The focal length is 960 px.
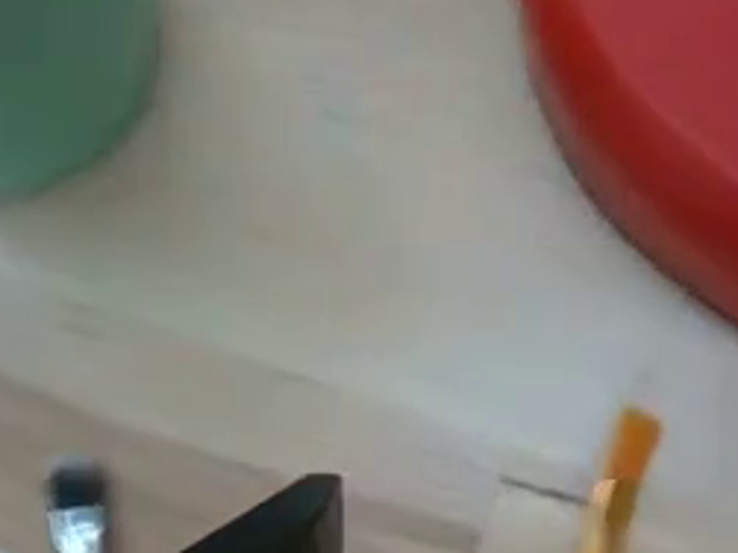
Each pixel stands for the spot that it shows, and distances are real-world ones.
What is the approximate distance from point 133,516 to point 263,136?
70mm

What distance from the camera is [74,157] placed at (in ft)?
0.588

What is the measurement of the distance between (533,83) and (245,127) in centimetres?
5.3

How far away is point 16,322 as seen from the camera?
180 mm

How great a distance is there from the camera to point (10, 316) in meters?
0.181

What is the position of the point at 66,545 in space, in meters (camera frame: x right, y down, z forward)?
(-0.050, 0.045, 0.161)

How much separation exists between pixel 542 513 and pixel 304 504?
58 mm

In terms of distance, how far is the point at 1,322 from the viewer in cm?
18.1

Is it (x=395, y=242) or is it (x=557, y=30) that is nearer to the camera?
(x=557, y=30)

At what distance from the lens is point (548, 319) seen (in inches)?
5.93

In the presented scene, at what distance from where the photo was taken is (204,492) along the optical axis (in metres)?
0.159

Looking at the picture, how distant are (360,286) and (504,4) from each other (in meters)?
0.056

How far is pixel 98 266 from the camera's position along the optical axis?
178 mm

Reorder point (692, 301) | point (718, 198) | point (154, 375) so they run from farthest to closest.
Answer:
1. point (154, 375)
2. point (692, 301)
3. point (718, 198)

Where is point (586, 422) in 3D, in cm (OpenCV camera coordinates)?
(3.4, 2.2, 14.4)

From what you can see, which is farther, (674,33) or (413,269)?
(413,269)

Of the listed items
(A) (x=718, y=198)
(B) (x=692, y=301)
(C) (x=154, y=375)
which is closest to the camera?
(A) (x=718, y=198)

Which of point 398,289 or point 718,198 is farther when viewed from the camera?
point 398,289

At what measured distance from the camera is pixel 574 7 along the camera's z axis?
13.6 cm

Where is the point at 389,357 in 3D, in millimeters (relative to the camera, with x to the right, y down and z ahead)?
(4, 13, 157)

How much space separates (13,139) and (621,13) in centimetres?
10.0

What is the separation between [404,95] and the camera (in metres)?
0.171

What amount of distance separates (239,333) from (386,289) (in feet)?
0.087
